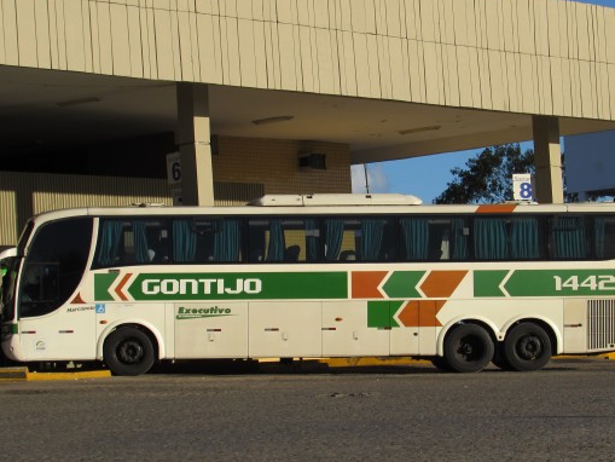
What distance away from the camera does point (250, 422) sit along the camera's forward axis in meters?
14.8

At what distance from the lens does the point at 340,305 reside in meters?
24.3

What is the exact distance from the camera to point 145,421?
591 inches

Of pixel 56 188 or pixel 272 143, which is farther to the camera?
pixel 272 143

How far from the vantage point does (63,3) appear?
25.8 m

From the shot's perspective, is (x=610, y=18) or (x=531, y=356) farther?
(x=610, y=18)

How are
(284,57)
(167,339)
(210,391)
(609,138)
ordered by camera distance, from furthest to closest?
1. (609,138)
2. (284,57)
3. (167,339)
4. (210,391)

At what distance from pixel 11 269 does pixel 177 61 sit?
5903 millimetres

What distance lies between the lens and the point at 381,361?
2765cm

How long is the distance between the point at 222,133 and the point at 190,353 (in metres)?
15.5

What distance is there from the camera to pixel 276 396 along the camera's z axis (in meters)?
18.7

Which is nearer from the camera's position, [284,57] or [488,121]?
[284,57]

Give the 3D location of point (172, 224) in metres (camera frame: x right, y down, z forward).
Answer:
(-2.35, -0.12, 24.02)

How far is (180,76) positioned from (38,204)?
752cm

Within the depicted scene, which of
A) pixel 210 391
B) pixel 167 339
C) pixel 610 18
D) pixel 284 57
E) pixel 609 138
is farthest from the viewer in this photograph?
pixel 609 138

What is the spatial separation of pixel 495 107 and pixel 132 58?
1002 cm

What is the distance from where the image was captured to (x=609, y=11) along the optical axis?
115 feet

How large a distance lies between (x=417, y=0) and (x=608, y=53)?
6.52 metres

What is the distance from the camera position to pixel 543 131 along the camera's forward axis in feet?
116

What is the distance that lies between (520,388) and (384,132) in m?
20.1

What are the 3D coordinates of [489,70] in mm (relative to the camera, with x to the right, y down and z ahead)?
(4342, -3810, 32749)

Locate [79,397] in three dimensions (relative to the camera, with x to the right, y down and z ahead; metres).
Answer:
(-3.09, 2.25, 18.77)

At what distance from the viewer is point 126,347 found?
23849 mm
